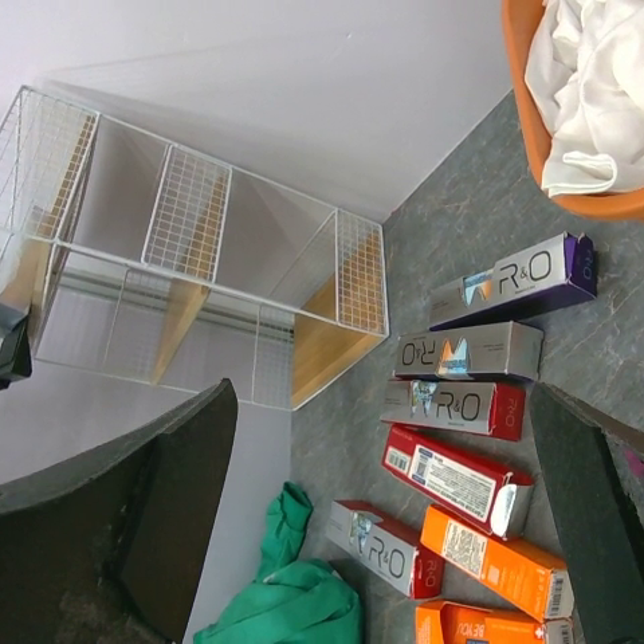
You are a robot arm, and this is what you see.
with the orange toothpaste carton at (443, 623) as reference, is the red carton at (489, 493) up or down in the image
Up

If the goal is to move the gripper toward the orange toothpaste carton at (443, 623), is the correct sideways direction left or right?
Right

In which horizontal direction in the image should the gripper be moved to line up with the red carton at (489, 493)?
Right

